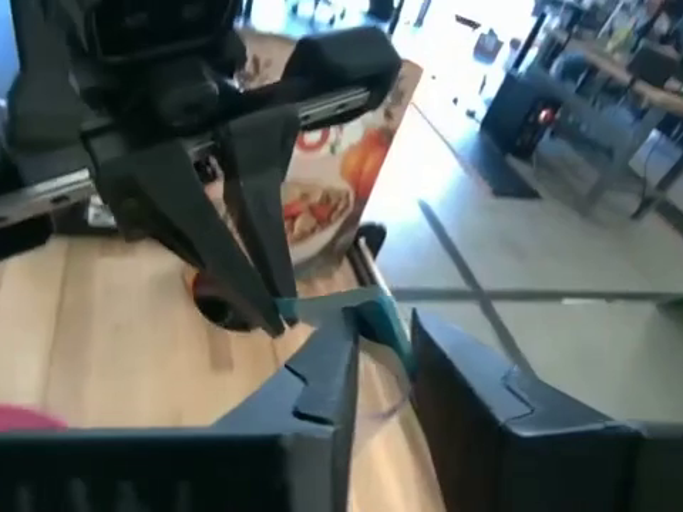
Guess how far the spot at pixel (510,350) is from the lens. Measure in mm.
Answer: 1885 millimetres
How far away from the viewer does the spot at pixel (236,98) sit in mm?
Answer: 175 millimetres
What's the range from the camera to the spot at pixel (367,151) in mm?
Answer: 504 millimetres
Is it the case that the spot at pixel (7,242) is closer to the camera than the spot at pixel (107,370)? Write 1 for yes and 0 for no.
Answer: 1
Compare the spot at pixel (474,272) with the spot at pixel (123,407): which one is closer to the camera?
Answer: the spot at pixel (123,407)
